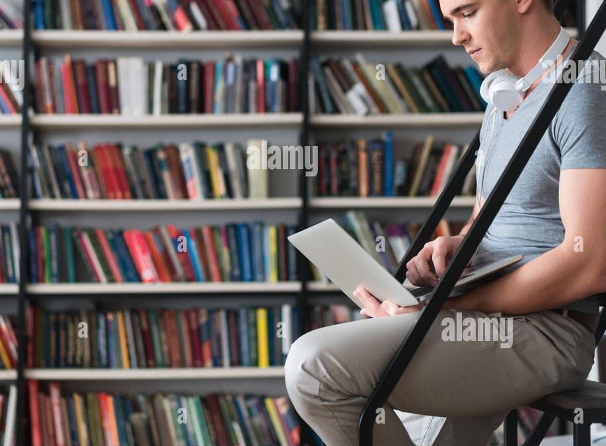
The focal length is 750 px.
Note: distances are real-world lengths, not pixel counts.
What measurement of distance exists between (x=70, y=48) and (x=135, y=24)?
0.37 meters

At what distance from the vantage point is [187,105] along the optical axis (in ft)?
10.1

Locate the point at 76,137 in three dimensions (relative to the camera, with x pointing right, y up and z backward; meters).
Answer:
(-1.00, 0.38, -3.27)

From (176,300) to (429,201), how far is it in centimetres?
117

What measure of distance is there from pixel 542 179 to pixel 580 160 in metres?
0.13

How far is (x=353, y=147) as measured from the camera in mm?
3119

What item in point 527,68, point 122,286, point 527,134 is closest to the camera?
point 527,134

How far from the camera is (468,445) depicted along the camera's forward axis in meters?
1.47

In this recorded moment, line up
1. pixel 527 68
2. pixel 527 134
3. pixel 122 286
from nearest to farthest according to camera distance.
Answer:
pixel 527 134
pixel 527 68
pixel 122 286

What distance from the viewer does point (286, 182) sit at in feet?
10.9

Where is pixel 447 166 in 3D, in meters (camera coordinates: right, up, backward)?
(0.60, 0.24, -3.15)

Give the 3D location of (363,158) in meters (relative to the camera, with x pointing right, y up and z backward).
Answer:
(0.25, 0.27, -3.11)

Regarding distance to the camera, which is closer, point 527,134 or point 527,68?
point 527,134

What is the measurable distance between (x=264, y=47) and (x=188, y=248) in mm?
951

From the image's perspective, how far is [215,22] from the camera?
3101 millimetres

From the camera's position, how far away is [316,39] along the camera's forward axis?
10.2 ft

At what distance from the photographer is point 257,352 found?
121 inches

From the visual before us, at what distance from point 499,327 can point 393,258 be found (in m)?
1.87

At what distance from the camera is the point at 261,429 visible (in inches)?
121

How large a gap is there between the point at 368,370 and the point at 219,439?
77.3 inches

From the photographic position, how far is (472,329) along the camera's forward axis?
126 cm

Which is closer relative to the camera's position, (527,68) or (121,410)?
(527,68)

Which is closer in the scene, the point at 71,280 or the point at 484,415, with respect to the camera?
the point at 484,415
